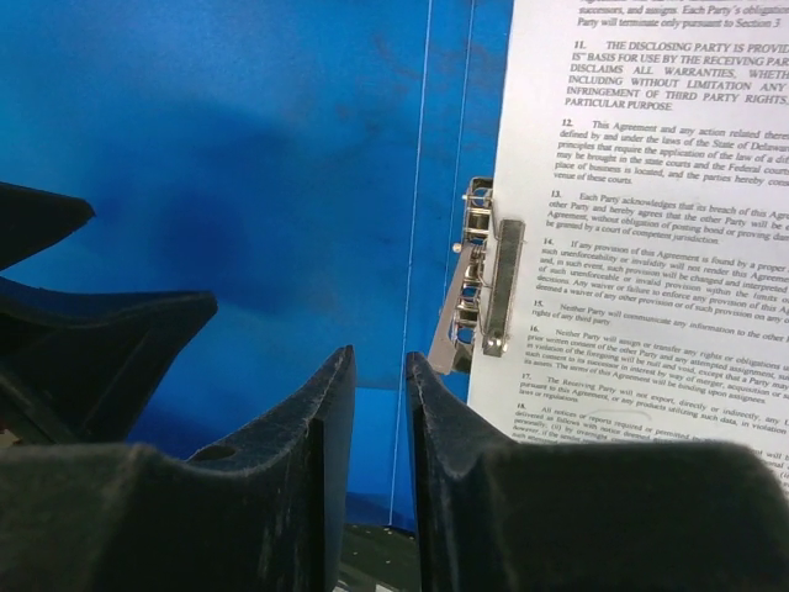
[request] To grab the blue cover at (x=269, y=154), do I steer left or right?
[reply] left
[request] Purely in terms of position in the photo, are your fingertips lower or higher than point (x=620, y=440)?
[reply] higher
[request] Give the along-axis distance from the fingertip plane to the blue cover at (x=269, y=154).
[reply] about 5.4 in
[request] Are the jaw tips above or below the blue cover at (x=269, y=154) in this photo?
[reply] below
